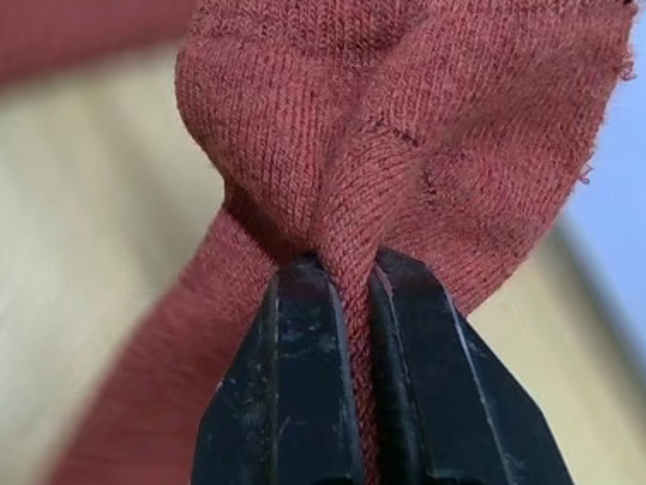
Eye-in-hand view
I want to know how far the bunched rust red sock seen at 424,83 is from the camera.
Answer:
~9.9 cm
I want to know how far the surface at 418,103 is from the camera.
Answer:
~9.9 cm
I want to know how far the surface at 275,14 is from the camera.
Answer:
~11.4 cm
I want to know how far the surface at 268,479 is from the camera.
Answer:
~6.1 cm
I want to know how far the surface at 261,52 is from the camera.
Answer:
~11.2 cm
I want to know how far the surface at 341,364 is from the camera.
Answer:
~7.0 cm
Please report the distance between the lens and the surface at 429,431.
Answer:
~6.5 cm
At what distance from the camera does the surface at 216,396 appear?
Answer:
~7.0 cm
